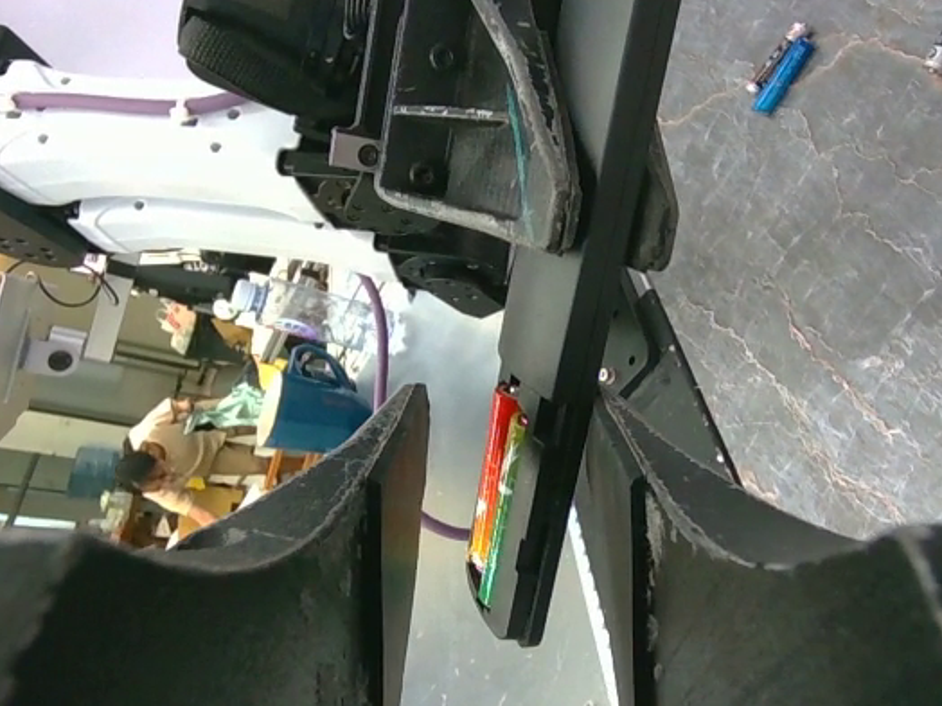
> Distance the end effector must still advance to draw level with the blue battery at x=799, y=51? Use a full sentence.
The blue battery at x=799, y=51 lies ahead of the gripper tips, along the gripper axis, by 26.0 cm.
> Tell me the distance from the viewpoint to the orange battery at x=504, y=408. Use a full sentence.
The orange battery at x=504, y=408 sits 15.1 cm from the camera.
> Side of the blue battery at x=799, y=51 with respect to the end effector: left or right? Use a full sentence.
The blue battery at x=799, y=51 lies to the gripper's right.
